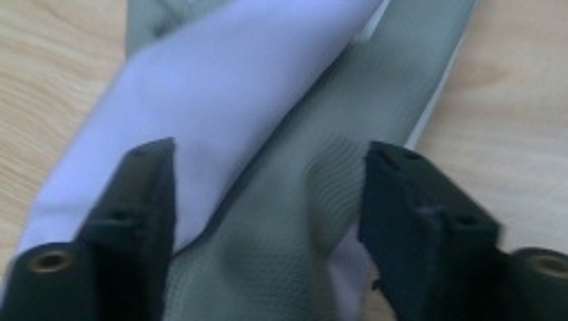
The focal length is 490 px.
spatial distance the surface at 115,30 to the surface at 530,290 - 175 mm
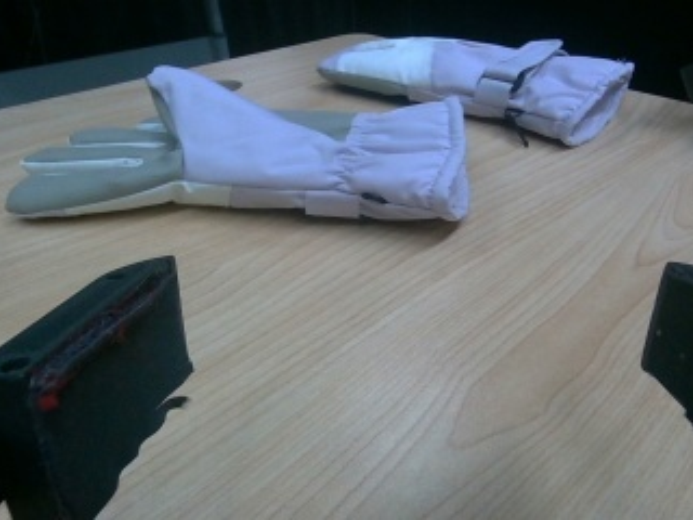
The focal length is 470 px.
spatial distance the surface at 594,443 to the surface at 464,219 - 129 mm
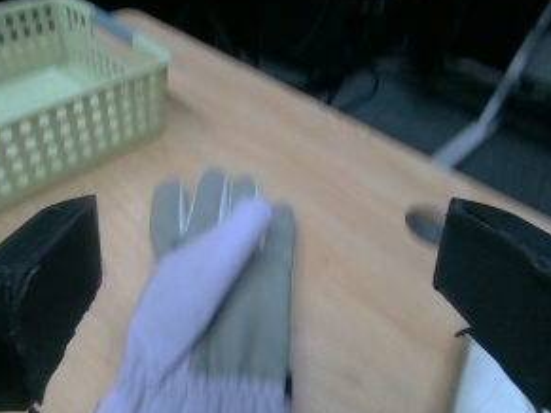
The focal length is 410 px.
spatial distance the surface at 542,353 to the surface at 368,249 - 281 mm
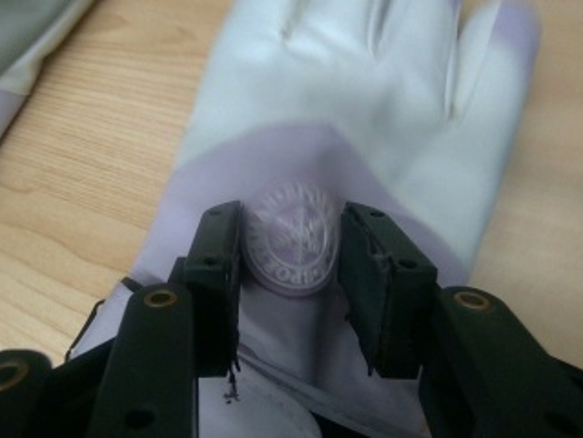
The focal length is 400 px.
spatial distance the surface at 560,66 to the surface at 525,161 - 45 mm
